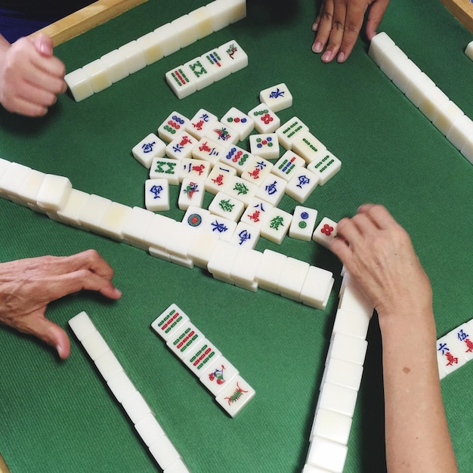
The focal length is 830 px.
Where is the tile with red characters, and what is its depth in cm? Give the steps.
Pixel: (218, 375)
Edges: (206, 387), (230, 363)
Span in pixels = √((230 − 206)² + (387 − 363)²) = 34 px
Physical span ≈ 3.7 cm
Distance = focal length × physical span / span in pixels = 830 × 3.7 / 34 = 90.3 cm
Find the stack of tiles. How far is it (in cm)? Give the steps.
Pixel: (128, 395)
Edges: (76, 315), (177, 472)
Span in pixels = √((177 − 76)² + (472 − 315)²) = 187 px
Physical span ≈ 20.1 cm
Distance = focal length × physical span / span in pixels = 830 × 20.1 / 187 = 89.2 cm
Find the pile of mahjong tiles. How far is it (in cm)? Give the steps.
Pixel: (238, 167)
Edges: (134, 155), (339, 168)
Span in pixels = √((339 − 134)² + (168 − 155)²) = 205 px
Physical span ≈ 25.1 cm
Distance = focal length × physical span / span in pixels = 830 × 25.1 / 205 = 101.6 cm
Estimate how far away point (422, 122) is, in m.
1.044
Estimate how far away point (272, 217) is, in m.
0.975
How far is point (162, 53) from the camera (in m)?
1.089
